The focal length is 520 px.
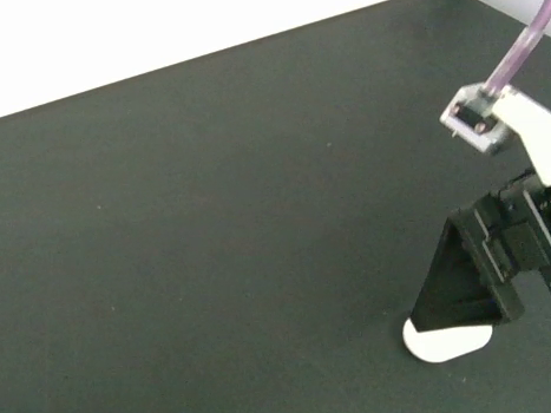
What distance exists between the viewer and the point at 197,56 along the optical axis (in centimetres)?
69.3

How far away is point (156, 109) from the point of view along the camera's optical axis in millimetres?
583

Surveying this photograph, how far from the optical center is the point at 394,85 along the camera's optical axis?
64.3cm

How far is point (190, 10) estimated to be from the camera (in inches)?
25.31

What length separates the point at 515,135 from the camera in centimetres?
31.3

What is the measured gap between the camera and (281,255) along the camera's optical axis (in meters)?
0.449

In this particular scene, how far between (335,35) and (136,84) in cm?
27.9

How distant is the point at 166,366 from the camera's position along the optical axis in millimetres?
368

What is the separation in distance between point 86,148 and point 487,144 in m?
0.388

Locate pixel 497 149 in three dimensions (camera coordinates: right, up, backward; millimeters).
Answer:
(128, 33, -318)

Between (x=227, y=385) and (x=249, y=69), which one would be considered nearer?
(x=227, y=385)

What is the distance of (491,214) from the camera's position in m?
0.290

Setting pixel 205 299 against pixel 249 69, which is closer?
pixel 205 299

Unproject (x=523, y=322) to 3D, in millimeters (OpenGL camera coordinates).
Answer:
(192, -92, -422)

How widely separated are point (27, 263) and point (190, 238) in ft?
0.471

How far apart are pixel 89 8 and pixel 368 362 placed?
47.4 cm

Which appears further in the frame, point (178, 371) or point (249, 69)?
point (249, 69)

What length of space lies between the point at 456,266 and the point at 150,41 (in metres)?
0.481

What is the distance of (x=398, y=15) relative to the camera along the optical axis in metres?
0.768

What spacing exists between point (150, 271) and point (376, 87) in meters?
0.366

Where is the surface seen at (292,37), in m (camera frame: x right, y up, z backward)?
(0.020, 0.227, -0.711)

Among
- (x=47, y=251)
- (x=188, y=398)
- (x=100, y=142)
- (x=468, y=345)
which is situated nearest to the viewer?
(x=188, y=398)

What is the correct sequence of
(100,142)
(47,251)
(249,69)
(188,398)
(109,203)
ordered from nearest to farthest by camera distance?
1. (188,398)
2. (47,251)
3. (109,203)
4. (100,142)
5. (249,69)
